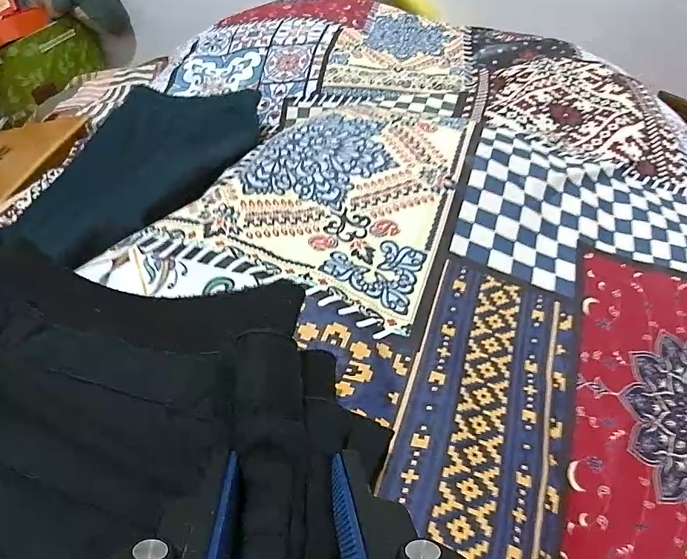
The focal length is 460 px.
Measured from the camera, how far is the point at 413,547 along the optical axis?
0.233ft

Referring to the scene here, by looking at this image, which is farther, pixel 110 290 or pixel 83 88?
pixel 83 88

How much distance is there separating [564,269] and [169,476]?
0.26 m

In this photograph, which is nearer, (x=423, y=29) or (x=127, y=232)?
(x=127, y=232)

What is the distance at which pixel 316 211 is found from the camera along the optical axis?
277 mm

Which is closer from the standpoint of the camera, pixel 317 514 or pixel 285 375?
pixel 317 514

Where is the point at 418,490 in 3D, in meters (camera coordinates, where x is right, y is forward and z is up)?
(0.030, 0.158, -0.077)

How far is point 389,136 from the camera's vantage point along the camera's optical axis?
0.32 meters

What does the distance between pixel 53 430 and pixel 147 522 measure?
0.05m

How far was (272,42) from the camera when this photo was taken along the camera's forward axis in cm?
56.1

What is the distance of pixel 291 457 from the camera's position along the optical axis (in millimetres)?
122

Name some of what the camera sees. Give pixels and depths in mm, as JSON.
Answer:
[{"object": "patchwork cover", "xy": [556, 278], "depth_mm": 267}, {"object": "black pants", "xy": [73, 397], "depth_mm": 135}]

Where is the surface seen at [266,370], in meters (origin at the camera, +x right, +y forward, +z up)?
(-0.024, 0.142, -0.029)

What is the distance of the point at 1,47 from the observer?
3.252 ft

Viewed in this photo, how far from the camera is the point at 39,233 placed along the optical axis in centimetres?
35.1

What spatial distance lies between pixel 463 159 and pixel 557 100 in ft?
0.64

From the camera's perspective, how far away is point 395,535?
7.7 cm

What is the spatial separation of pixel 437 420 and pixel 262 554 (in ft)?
0.36
